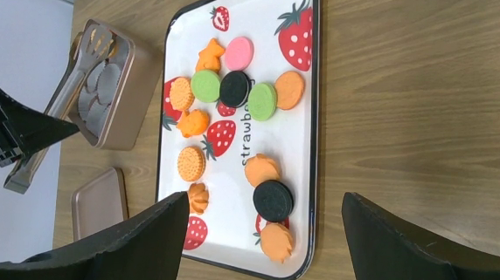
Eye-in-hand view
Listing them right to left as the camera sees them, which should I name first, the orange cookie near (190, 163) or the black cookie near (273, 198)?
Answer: The black cookie
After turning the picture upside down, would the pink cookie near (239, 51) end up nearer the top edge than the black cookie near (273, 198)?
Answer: No
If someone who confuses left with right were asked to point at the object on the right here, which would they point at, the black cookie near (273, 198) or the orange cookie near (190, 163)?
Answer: The orange cookie
